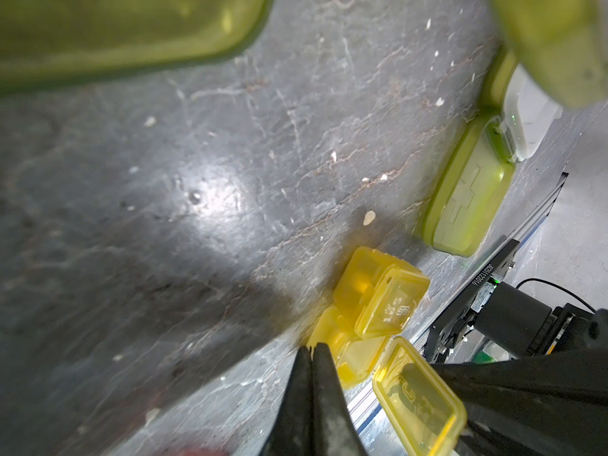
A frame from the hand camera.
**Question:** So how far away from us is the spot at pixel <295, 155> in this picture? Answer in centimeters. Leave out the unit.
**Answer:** 7.2

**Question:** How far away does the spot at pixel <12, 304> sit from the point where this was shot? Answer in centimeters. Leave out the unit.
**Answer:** 4.9

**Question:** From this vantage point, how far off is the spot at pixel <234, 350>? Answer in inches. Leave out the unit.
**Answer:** 3.6

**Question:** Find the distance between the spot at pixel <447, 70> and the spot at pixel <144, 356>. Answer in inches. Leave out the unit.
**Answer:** 5.5

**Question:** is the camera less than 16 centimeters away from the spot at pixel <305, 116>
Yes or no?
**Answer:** Yes

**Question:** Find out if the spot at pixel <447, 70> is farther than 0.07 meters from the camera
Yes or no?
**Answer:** Yes

